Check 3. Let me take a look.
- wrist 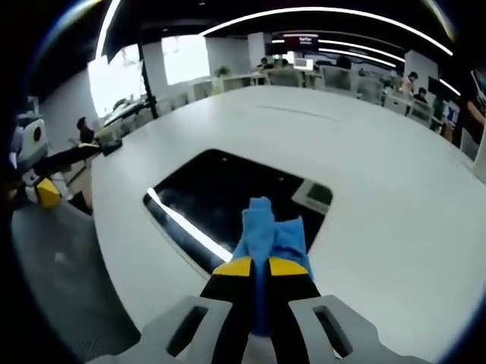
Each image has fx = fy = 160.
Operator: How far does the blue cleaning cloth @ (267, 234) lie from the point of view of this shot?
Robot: 0.119 meters
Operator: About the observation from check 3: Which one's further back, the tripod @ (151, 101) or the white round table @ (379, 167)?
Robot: the tripod
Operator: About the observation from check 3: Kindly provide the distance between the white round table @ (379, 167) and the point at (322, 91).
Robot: 0.865 meters
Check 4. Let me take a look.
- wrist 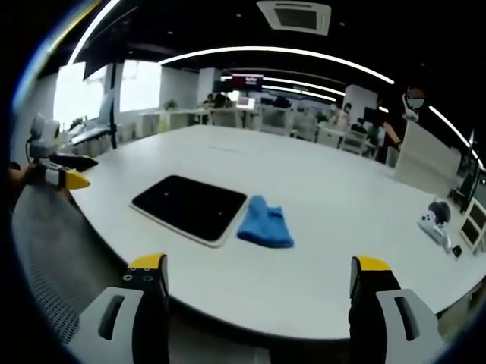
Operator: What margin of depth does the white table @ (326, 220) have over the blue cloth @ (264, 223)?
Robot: 0.055 meters
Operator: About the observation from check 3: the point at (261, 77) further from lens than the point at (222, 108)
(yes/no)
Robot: yes
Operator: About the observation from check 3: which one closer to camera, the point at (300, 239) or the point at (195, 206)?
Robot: the point at (300, 239)
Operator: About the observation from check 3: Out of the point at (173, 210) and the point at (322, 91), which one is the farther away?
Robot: the point at (322, 91)
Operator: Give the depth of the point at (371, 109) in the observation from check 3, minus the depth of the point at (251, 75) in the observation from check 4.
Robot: -2.044 meters
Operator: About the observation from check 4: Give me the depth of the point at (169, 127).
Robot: 3.489 meters
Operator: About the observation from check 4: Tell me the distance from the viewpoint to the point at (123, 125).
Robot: 3.422 meters
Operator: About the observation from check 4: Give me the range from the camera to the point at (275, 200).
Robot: 0.368 meters
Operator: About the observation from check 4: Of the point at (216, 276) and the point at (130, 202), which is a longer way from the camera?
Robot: the point at (130, 202)
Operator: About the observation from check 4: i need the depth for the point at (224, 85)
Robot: 3.592 meters
